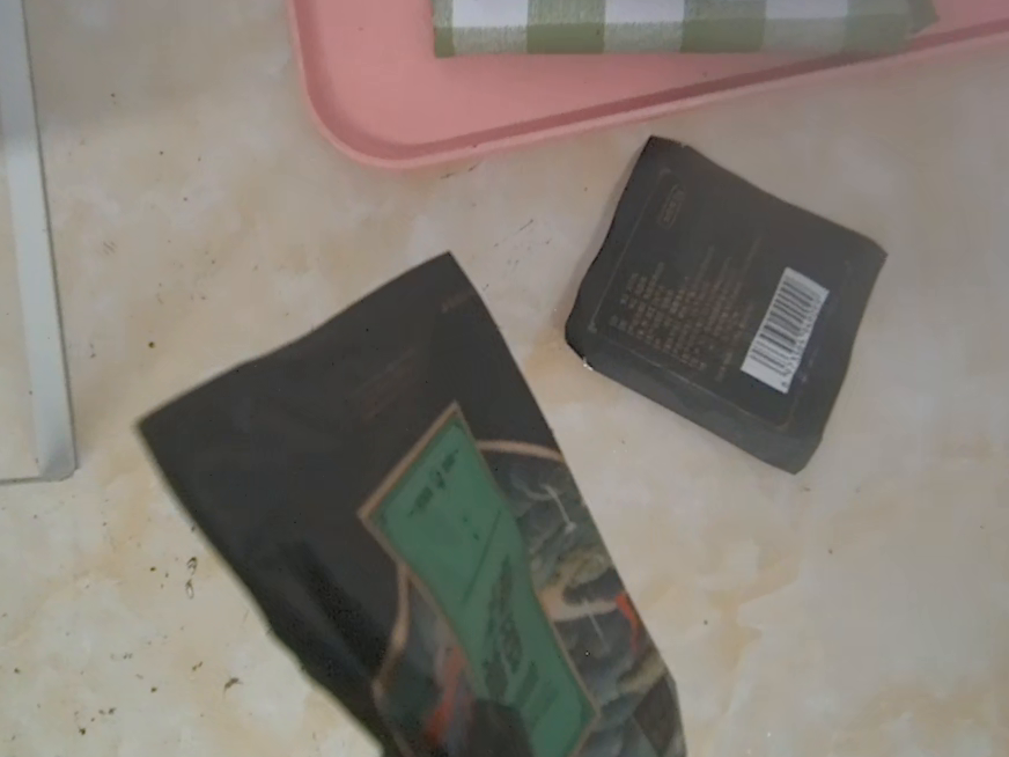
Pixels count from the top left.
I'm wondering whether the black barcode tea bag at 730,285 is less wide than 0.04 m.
no
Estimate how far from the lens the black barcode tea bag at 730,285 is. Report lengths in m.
0.251
